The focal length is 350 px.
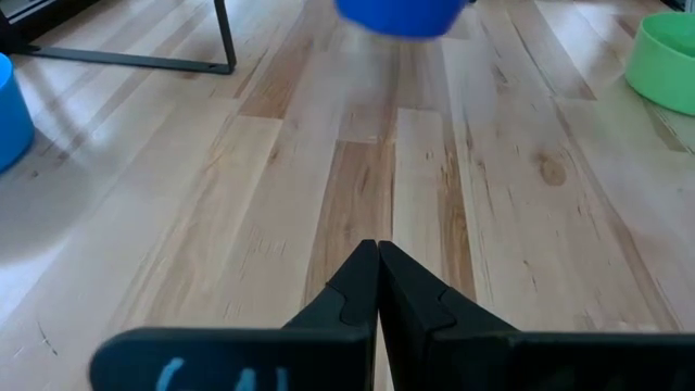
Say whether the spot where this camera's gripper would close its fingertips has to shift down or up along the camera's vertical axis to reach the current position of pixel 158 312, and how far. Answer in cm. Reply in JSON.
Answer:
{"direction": "down", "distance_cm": 3.5}

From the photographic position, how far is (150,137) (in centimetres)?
25.5

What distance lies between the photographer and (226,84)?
307 mm

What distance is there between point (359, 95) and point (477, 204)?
14.2cm

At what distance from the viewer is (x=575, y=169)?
0.249m

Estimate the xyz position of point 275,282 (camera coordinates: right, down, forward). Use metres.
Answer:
(-0.039, 0.043, 0.182)

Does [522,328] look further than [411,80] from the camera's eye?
No

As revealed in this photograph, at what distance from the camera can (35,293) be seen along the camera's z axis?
17.3cm

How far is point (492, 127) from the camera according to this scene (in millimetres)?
278

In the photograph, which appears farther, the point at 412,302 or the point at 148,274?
the point at 148,274

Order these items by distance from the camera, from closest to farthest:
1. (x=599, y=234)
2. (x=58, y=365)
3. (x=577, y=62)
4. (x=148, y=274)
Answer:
(x=58, y=365), (x=148, y=274), (x=599, y=234), (x=577, y=62)

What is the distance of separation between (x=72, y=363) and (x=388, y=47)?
352mm

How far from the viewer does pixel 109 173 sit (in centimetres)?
22.9

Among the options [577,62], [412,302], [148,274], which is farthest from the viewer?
[577,62]

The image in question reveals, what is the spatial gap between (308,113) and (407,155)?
0.289 feet

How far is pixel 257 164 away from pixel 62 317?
132 millimetres

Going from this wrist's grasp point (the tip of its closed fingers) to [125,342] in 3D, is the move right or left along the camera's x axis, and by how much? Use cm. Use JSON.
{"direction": "left", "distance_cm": 3.2}

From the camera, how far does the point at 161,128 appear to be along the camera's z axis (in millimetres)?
261

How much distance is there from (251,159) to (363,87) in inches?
4.98

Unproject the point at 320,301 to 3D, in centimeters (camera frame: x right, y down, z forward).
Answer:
(-0.6, 1.9, 6.7)

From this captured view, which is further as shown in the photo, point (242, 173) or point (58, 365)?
point (242, 173)

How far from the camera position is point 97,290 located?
175 millimetres

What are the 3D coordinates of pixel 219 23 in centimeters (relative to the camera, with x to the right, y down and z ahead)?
(-10.6, -14.4, 28.5)

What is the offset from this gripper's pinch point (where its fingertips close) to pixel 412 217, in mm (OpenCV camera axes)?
(28, -8, 105)

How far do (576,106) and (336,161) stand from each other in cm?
22.1

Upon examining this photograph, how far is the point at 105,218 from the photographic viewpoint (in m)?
0.205

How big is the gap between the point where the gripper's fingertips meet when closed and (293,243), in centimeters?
9.8
